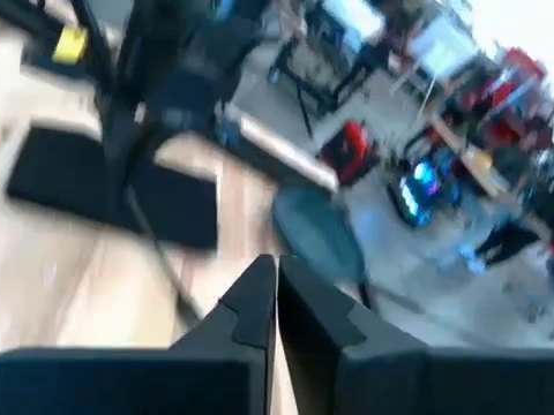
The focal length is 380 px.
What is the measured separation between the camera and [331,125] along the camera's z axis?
3.283 m

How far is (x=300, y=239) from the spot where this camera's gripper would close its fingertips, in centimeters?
49.5

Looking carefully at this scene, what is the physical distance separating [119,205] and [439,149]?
3.349 m

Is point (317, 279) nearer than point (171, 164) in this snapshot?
Yes

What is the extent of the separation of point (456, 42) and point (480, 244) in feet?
5.881

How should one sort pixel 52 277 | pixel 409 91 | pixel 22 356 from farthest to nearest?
pixel 409 91 → pixel 52 277 → pixel 22 356

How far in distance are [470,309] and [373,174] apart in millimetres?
1367

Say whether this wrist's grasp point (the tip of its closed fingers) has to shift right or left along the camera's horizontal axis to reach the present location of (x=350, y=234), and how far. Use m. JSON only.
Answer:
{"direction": "right", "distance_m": 0.130}

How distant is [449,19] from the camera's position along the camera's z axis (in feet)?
11.495

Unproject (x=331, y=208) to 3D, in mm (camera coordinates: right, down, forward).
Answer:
(99, 1, 702)

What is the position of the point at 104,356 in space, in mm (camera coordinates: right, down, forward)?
(-16, 14, 32)

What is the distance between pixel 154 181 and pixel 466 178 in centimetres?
317.8

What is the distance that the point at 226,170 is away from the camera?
0.608 metres

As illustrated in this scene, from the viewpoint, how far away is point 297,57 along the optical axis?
10.702ft

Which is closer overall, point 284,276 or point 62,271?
point 284,276

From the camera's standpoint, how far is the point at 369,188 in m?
3.326

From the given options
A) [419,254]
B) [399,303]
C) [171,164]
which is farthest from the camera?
[419,254]

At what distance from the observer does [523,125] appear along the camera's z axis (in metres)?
3.278

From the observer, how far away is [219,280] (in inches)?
17.03

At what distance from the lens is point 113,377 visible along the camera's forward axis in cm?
3.2

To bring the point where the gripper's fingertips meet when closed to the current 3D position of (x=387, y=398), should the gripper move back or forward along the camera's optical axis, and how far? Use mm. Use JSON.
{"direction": "back", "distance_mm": 66}

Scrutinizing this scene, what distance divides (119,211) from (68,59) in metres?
0.184

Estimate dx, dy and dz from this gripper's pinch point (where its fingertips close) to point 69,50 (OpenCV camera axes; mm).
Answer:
(-141, -127, 132)

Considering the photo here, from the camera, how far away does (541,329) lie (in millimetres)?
3485

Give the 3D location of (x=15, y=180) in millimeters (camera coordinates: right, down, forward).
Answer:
(-246, -26, 326)

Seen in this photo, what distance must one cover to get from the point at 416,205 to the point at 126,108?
3.246 metres
